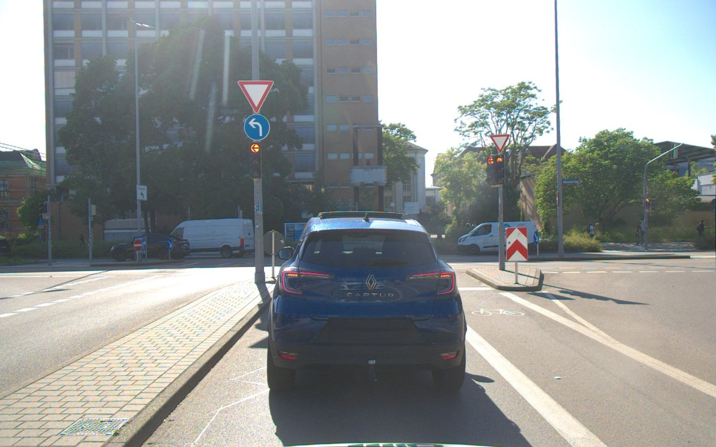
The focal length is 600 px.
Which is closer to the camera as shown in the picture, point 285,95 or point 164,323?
point 164,323

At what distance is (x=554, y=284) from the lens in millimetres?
14562

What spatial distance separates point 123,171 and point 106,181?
16.9 ft

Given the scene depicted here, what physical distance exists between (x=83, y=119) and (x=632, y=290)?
158 feet

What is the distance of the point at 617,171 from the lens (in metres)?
42.4

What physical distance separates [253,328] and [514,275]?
8987 mm

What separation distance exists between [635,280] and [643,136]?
34508 mm

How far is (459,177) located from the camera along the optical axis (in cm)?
7647

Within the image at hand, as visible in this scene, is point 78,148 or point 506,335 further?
point 78,148

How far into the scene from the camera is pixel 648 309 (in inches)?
418

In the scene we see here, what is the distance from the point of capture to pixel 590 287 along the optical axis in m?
14.0

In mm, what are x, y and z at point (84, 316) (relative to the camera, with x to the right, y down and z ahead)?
(-4735, 1565, 10192)

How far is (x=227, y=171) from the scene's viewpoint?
52.7m

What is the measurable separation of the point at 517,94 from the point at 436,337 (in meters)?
65.6

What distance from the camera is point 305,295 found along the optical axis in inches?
194

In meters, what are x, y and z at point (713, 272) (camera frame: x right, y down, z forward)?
(9.37, 1.35, 16.15)

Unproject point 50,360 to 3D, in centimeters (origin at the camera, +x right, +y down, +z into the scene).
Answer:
(-350, 150, 673)

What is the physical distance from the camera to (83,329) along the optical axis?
8.88m

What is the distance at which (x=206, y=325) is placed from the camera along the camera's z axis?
8216mm

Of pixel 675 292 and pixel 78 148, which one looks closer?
pixel 675 292

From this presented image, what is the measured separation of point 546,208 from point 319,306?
47.8 m

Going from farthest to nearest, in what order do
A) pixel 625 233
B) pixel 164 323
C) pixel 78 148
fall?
pixel 78 148, pixel 625 233, pixel 164 323

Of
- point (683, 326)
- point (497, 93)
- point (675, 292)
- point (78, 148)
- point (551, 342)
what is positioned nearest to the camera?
point (551, 342)
